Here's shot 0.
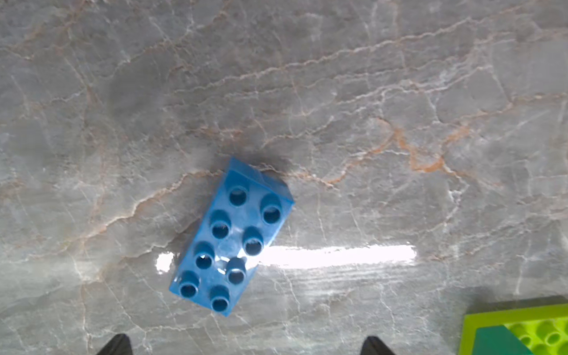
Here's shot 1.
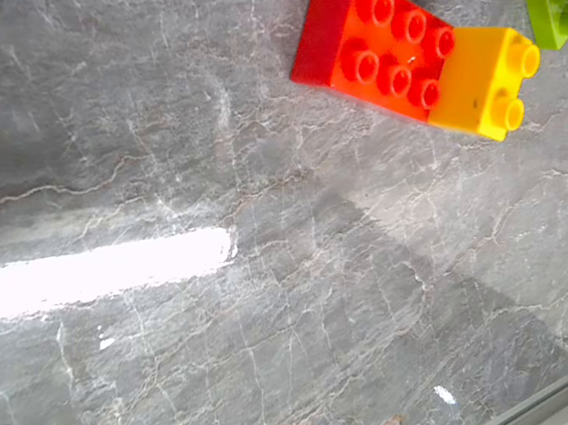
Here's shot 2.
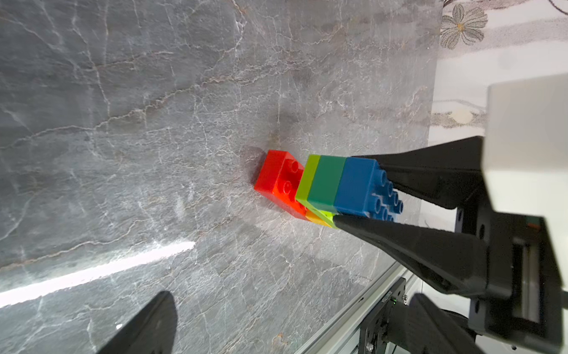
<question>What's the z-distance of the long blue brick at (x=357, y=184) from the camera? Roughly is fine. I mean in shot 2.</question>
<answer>174 mm</answer>
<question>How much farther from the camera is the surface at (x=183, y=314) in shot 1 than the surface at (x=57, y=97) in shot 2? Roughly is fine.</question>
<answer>47 mm</answer>
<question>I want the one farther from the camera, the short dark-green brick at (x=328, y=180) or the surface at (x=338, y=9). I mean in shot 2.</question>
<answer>The surface at (x=338, y=9)</answer>
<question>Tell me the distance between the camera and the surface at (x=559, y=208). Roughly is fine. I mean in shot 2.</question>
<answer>92 mm</answer>
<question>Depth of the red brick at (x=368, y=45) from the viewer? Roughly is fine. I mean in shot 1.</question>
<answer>160 mm</answer>
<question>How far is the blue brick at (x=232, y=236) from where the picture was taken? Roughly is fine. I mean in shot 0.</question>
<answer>126 mm</answer>
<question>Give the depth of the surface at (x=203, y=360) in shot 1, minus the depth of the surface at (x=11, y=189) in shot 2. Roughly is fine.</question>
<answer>62 mm</answer>
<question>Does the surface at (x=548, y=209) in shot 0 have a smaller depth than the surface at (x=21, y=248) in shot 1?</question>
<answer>No</answer>
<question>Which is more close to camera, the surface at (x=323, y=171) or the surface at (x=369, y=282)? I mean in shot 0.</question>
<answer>The surface at (x=323, y=171)</answer>
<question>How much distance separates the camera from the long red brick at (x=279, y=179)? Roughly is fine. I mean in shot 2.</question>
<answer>209 mm</answer>
